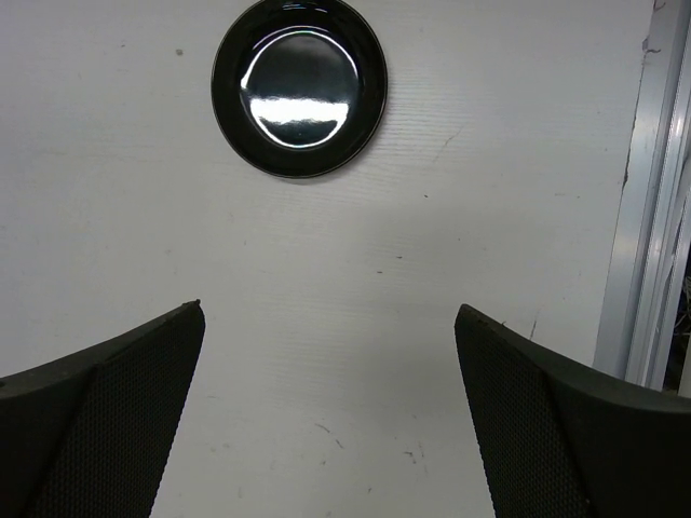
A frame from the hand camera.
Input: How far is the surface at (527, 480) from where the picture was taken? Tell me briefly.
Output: Somewhere near 9.0cm.
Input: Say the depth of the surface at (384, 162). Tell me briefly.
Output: The camera is 36.6cm from the surface at (384, 162).
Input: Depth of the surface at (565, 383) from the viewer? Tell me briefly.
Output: Roughly 7.9cm.
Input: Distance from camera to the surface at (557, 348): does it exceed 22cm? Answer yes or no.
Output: Yes.
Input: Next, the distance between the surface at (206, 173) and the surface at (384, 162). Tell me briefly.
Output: About 16.4cm apart.
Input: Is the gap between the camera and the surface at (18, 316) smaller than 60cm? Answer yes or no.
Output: Yes.
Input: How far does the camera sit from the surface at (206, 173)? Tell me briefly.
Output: Roughly 39.0cm.
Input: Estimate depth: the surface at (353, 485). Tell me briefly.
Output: 41.2cm.
